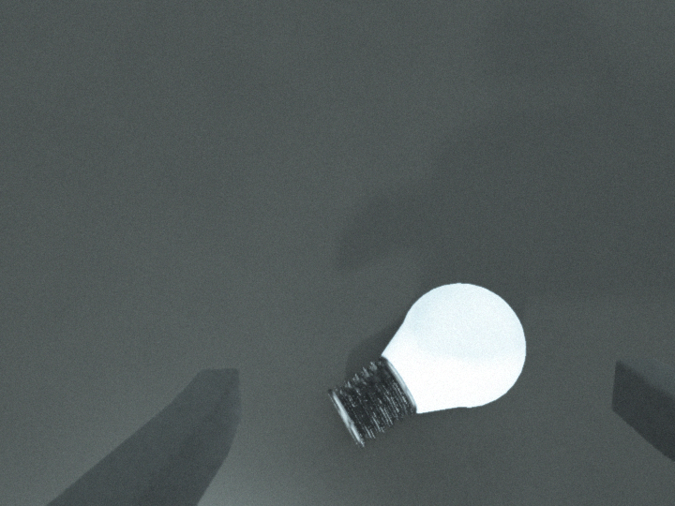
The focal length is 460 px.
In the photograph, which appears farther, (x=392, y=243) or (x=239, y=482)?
(x=392, y=243)

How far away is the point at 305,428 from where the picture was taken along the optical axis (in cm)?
19.6

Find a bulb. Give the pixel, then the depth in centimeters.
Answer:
(437, 361), 16.4 centimeters

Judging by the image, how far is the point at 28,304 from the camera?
0.699ft

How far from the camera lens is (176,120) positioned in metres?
0.249

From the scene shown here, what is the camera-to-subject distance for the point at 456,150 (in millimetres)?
245

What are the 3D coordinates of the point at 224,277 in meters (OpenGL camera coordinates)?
(-0.054, -0.012, -0.219)

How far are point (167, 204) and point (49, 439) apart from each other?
116 millimetres

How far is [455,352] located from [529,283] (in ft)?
0.261

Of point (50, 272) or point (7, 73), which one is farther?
point (7, 73)

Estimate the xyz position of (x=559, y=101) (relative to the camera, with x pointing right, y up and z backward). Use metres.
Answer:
(0.125, 0.085, -0.257)

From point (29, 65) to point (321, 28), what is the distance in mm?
169

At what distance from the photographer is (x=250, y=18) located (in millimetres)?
275

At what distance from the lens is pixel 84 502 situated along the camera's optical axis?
0.066 meters

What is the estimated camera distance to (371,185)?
23.7 centimetres

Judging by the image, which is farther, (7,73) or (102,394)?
(7,73)

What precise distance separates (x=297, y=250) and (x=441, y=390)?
0.316 ft

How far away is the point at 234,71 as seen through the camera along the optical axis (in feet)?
0.857
